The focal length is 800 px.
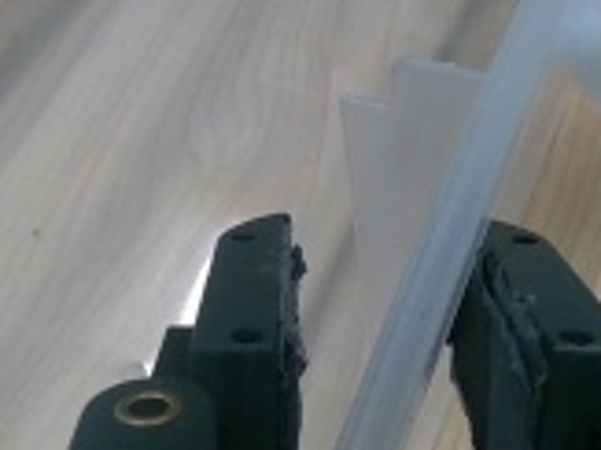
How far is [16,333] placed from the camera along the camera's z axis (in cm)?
19.7

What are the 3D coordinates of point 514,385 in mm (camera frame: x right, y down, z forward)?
(23, 17, 84)

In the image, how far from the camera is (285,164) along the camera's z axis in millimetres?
218

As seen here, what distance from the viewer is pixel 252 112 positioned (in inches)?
9.05

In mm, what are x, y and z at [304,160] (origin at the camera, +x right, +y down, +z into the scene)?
(1, -17, 218)

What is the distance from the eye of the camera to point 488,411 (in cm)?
9.3

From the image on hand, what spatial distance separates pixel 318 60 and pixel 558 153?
74mm

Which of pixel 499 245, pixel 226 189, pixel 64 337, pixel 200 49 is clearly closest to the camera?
pixel 499 245

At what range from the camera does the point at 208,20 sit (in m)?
0.253

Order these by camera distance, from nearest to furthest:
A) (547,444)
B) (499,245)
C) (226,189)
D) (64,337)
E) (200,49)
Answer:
1. (547,444)
2. (499,245)
3. (64,337)
4. (226,189)
5. (200,49)

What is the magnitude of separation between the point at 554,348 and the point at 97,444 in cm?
4.4

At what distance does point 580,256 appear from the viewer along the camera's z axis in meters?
0.193

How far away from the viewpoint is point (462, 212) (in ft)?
0.298

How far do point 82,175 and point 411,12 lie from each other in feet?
0.354

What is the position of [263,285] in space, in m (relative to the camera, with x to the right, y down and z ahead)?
(-0.004, 0.007, 0.092)

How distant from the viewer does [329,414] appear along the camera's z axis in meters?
0.177

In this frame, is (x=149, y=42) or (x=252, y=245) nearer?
(x=252, y=245)

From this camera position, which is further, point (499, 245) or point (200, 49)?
point (200, 49)

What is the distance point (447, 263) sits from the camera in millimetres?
91

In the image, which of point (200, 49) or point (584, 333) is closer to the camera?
point (584, 333)

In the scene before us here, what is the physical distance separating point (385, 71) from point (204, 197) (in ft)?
0.211
